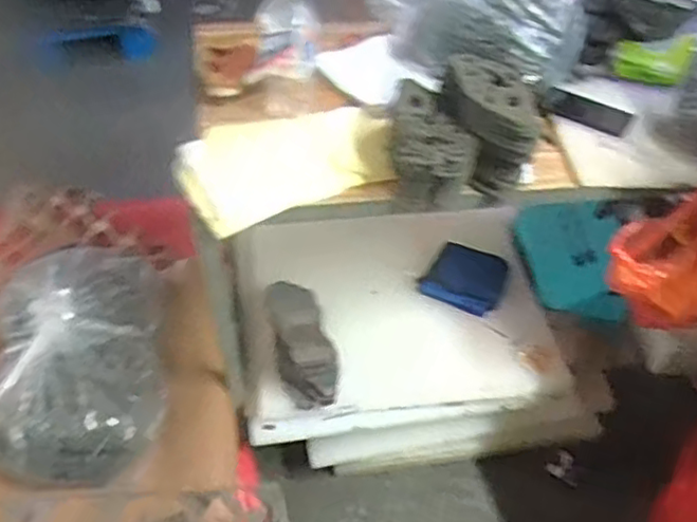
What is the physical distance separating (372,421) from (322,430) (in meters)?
0.095

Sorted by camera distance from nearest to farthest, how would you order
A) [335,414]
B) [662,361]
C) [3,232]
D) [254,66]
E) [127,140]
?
[254,66], [335,414], [662,361], [3,232], [127,140]

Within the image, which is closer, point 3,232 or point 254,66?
point 254,66

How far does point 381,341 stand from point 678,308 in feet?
1.798

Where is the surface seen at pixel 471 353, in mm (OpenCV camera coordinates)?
(239, 180, 1326)

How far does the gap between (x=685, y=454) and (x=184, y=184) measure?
117.2 cm

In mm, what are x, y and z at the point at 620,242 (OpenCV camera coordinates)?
(397, -27, 983)

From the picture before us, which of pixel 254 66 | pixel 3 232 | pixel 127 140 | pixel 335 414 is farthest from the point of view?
pixel 127 140

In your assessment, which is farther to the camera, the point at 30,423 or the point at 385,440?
the point at 385,440

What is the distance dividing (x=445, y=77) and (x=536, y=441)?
85.3cm

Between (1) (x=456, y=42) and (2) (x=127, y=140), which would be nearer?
(1) (x=456, y=42)

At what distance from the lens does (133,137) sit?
197.6cm

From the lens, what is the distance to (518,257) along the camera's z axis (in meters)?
1.479

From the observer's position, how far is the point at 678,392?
1406 mm

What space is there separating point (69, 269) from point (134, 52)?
1266 millimetres

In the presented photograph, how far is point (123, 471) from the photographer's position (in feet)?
3.839

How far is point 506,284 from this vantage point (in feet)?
4.775

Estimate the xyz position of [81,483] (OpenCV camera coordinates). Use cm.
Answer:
(-43.6, 36.6, 116.9)

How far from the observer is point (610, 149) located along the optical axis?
109.6 cm

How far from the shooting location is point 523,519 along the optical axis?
52.88 inches

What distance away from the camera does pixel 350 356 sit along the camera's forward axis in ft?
4.265

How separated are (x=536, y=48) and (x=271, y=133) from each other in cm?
46.2

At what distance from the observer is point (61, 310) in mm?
1161
